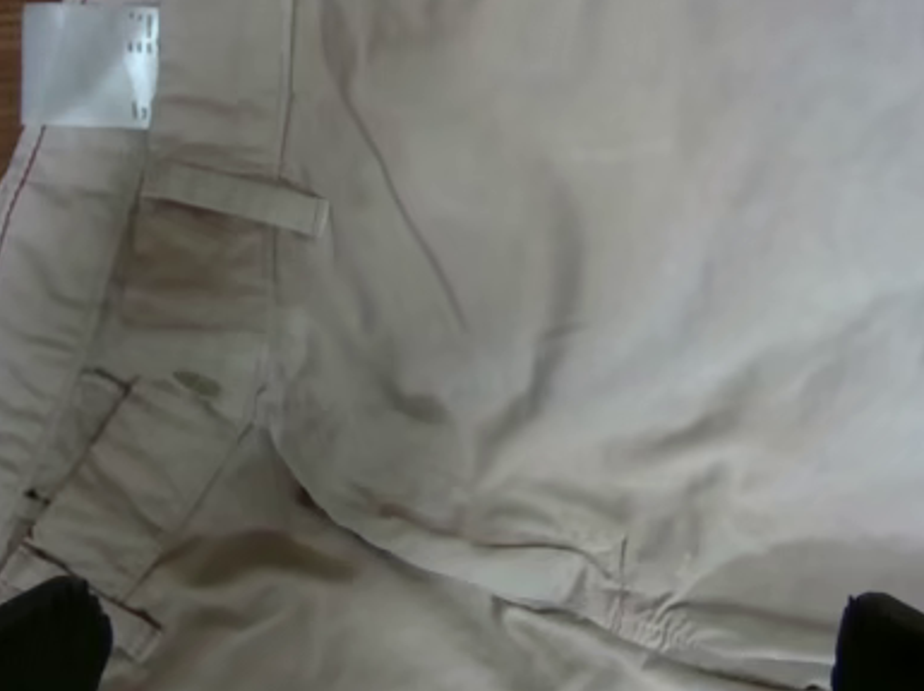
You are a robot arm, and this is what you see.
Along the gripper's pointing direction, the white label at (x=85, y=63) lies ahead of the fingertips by 18.4 cm.
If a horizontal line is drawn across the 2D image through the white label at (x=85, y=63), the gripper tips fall below it.
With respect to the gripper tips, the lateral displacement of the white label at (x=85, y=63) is 12.0 cm left.
